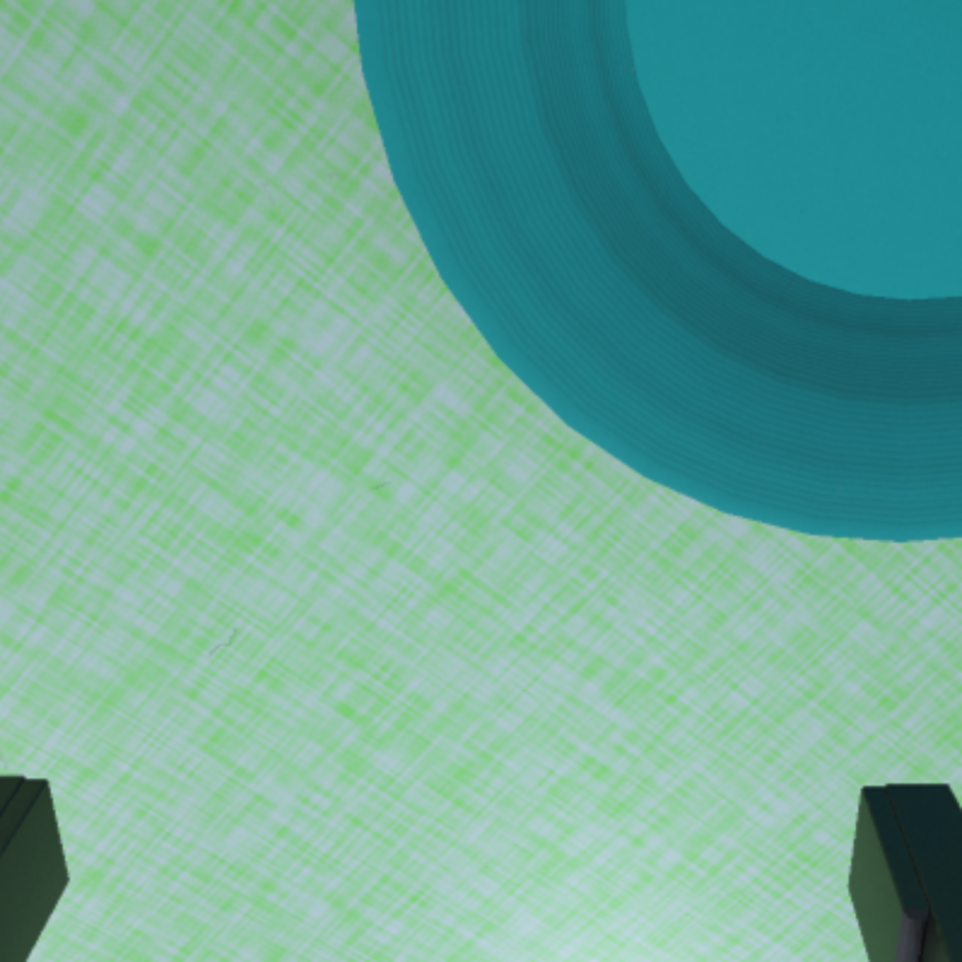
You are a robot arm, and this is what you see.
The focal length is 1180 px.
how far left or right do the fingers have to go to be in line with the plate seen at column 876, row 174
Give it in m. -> right 0.058
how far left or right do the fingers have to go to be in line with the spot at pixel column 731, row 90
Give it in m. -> right 0.034
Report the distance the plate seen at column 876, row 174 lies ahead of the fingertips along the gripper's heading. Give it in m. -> 0.102
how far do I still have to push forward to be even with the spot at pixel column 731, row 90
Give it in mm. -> 100
